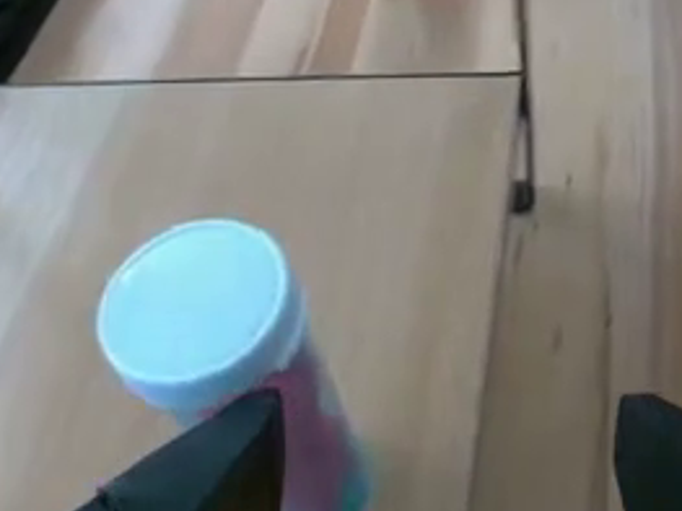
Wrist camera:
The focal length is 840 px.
Question: Checking: how far is point [418, 380] from my camera right now?
Answer: Seen from the camera, point [418, 380] lies at a depth of 16.4 cm.

Question: I need the actual distance from point [66, 232] to point [452, 455], not the on-screen one.
Answer: Going straight from point [66, 232] to point [452, 455] covers 11.4 cm.

Question: Any idea how far point [418, 380] is from point [408, 149]?
Answer: The straight-line distance between point [418, 380] and point [408, 149] is 6.3 cm.

Question: Please report the distance between the lens and point [408, 149].
Answer: The distance from the camera to point [408, 149] is 20.3 cm.

Question: Which of point [452, 455] or point [35, 377] is the shorter distance from the camera?
Answer: Between point [452, 455] and point [35, 377], the one more in the foreground is point [452, 455].

